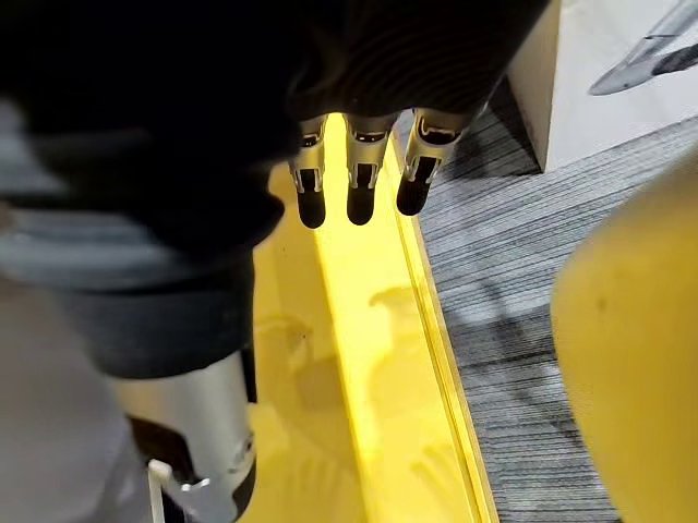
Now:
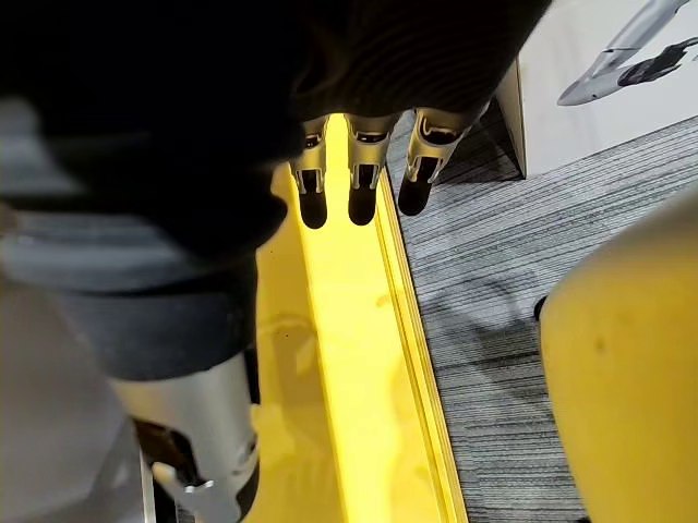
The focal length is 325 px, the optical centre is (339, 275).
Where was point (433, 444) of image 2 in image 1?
[462, 447]
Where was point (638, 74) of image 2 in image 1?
[673, 63]
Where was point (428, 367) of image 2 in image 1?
[451, 367]
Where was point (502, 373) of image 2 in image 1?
[523, 371]
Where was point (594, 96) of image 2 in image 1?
[626, 85]
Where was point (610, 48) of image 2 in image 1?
[651, 34]
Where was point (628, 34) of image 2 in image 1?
[672, 20]
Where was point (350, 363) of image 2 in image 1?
[373, 365]
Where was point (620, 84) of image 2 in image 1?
[652, 73]
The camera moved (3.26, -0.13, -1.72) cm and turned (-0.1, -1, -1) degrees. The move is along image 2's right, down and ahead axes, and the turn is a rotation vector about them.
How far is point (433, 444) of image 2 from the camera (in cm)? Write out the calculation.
Same point in image 1: (462, 447)
Lens distortion: small
Without the rotation = (462, 447) rotated by (0.1, 1, 1) degrees = (465, 450)
Parallax in x = 465 - 433 = 32 px
Pixels from centre = 465 - 339 = 126 px
Depth = (focal length * move right - pixels from centre * move ahead) / parallax = (325 * 3.26 - 126 * (-1.72)) / 32 = (1059.5 - (-216.72)) / 32 = 1276.22 / 32 = 39.9 cm
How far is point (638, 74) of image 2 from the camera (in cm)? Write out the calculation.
Same point in image 1: (673, 63)
Lens distortion: too large to triangulate
Depth: about 30.2 cm
